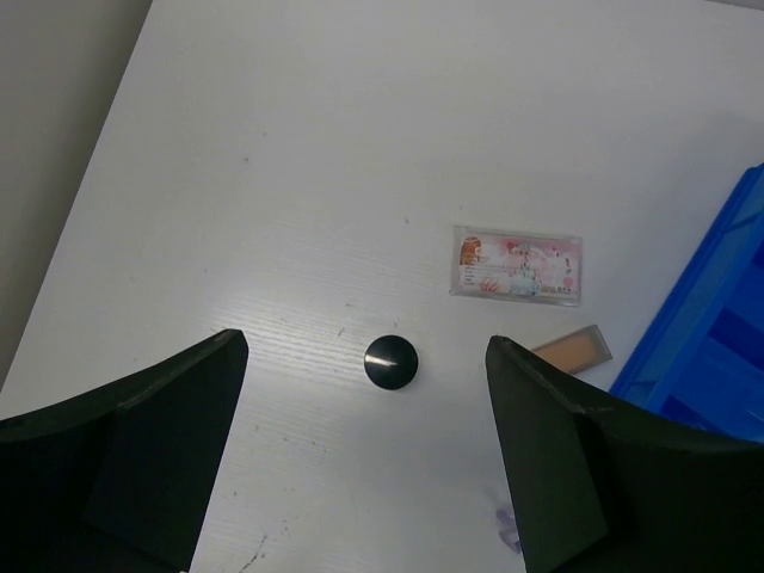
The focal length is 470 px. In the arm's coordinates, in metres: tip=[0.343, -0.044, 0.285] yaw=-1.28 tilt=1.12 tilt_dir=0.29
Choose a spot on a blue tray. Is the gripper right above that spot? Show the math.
Blue tray: at (685, 345)
Going straight down, the gripper lands at: (374, 379)
Gap right in the image ≈ 0.225 m
Gap up in the image ≈ 0.022 m
Image right, in the arm's axes = (cos(yaw), sin(yaw)) = (cos(-1.28), sin(-1.28)) = (0.287, -0.958)
Image up, in the arm's axes = (-sin(yaw), cos(yaw)) = (0.958, 0.287)
Move = gap right × image right + gap up × image up = 0.225 × (0.287, -0.958) + 0.022 × (0.958, 0.287) = (0.086, -0.209) m
Goal = tip + move = (0.343, -0.044) + (0.086, -0.209) = (0.429, -0.253) m
Length of the move = √(0.086² + (-0.209)²) = 0.226 m
Lined up (within 0.02 m)? 0.226 ≥ 0.02, so no
